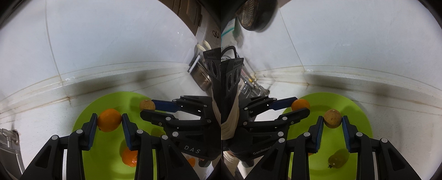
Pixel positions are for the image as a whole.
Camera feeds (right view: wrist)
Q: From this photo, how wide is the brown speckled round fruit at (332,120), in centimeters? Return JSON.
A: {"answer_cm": 2.4}
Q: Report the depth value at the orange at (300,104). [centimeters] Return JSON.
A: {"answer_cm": 14.3}
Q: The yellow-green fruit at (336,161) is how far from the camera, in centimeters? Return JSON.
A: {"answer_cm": 10.6}
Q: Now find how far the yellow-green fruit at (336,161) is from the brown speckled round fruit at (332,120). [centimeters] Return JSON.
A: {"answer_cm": 7.4}
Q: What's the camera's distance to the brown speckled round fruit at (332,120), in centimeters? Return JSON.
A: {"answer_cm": 10.5}
